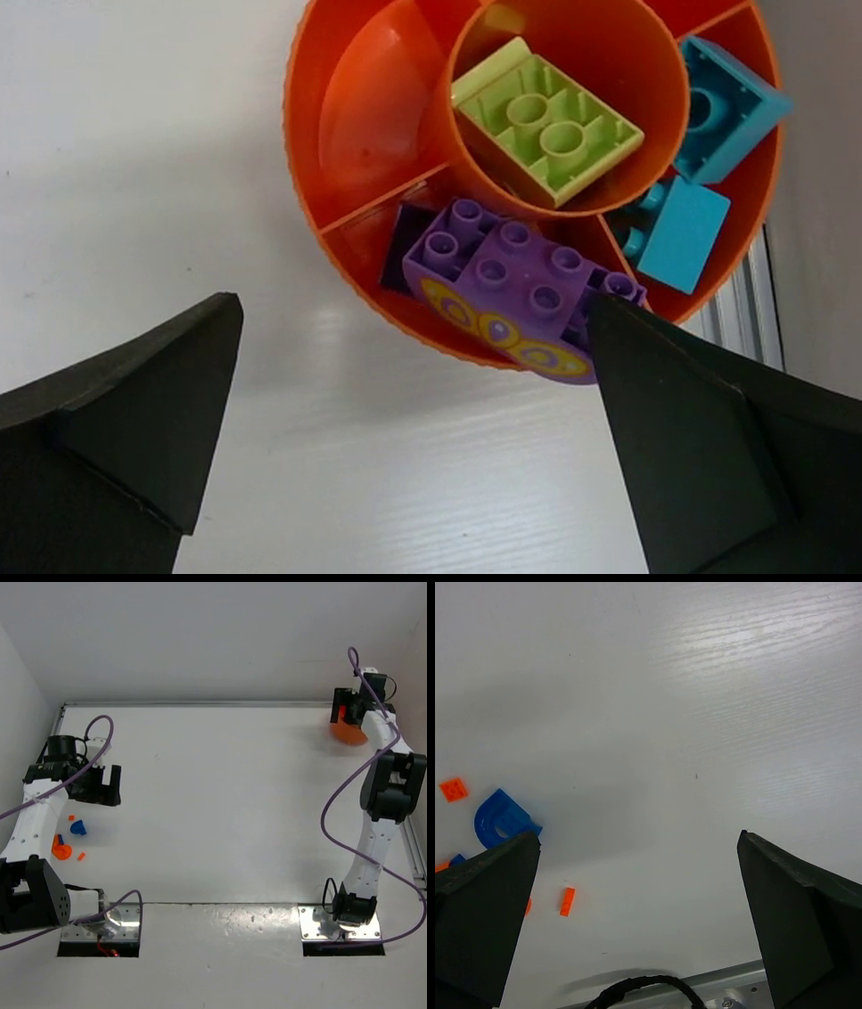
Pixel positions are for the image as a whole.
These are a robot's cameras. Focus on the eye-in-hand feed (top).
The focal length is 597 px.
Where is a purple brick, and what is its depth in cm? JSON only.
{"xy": [518, 287], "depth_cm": 15.0}
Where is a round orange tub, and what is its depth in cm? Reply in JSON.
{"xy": [305, 77], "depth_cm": 18.8}
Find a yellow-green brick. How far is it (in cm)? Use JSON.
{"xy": [545, 126], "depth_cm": 17.7}
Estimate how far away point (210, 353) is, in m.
0.126
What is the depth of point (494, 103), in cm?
18.4
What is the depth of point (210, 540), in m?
0.251
